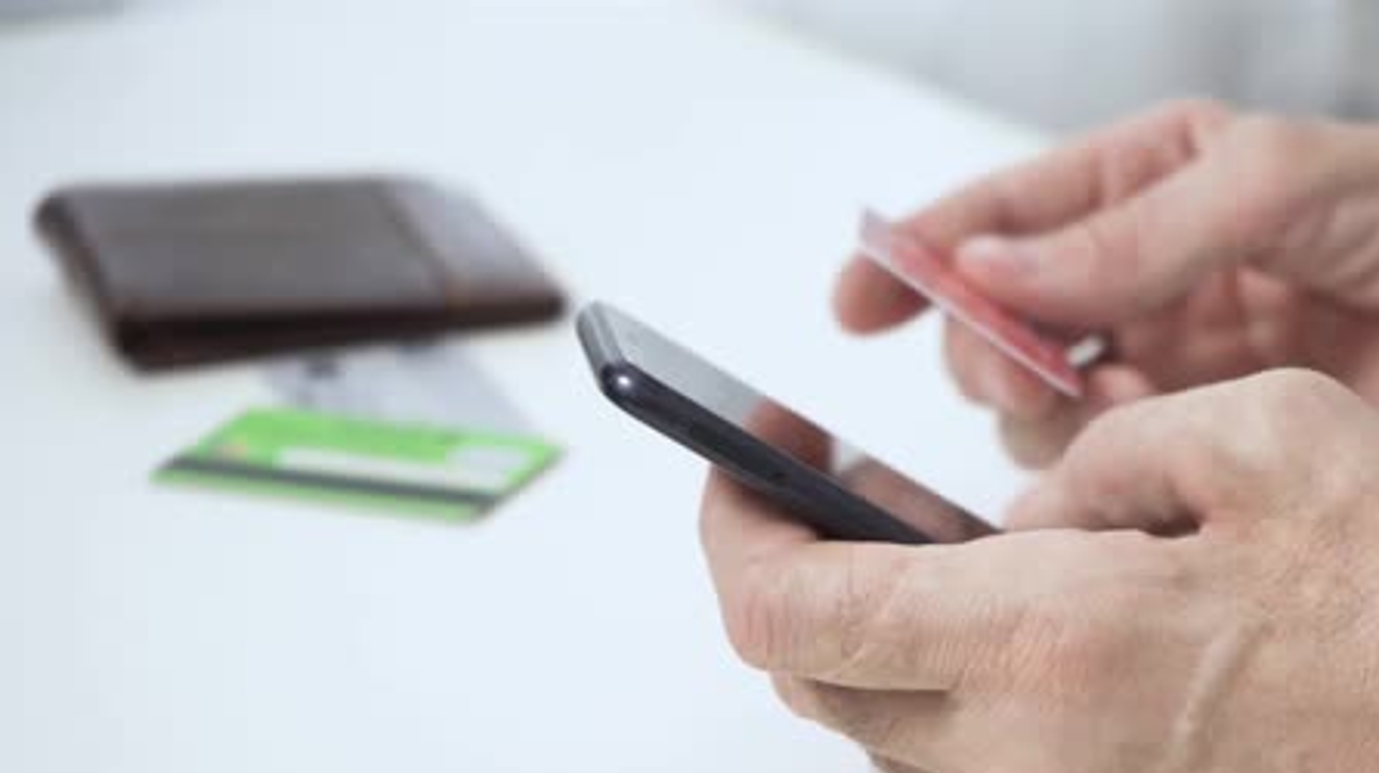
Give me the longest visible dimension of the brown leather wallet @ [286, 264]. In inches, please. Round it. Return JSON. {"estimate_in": 5}
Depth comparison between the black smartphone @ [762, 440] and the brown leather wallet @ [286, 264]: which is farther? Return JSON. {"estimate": "brown leather wallet"}
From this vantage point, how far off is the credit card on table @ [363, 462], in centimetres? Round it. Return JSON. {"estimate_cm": 60}
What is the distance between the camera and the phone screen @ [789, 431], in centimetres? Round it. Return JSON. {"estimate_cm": 48}
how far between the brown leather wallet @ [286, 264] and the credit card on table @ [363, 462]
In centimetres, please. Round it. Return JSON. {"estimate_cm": 9}
